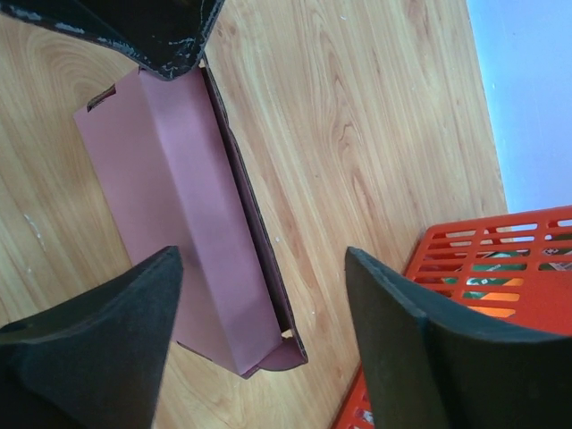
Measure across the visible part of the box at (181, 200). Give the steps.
True span ≈ 12.3 cm
Edge pixels: (133, 70), (247, 376)
Apparent span = √((247 - 133)² + (376 - 70)²) = 327 px
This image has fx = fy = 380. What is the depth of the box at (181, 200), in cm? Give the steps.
Depth = focal length · true span / apparent span = 380 · 12.3 / 327 = 14.3 cm
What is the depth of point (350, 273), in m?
0.14
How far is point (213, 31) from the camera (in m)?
0.24
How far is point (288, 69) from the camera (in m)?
0.29
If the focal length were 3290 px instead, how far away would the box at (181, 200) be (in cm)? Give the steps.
Depth = focal length · true span / apparent span = 3290 · 12.3 / 327 = 123.8 cm
